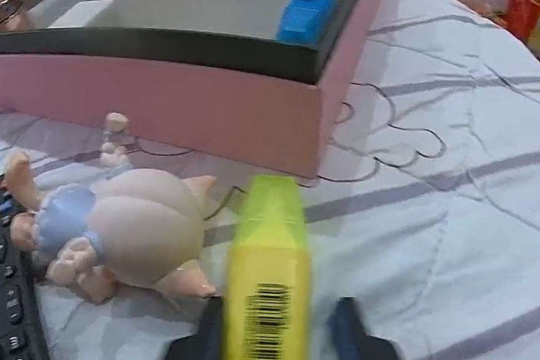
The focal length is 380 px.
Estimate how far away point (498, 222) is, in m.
0.136
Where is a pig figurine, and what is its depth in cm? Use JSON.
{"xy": [133, 227], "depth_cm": 10.5}
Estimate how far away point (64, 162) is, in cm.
16.1
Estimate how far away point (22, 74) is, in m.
0.158
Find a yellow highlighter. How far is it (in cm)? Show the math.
Location: (270, 275)
Endpoints: (225, 329), (307, 332)
Span in pixels = √((307 - 225)² + (332 - 329)²) = 82 px
Physical span ≈ 2.4 cm
Distance from the camera = focal length · physical span / span in pixels = 380 · 2.4 / 82 = 11.1 cm
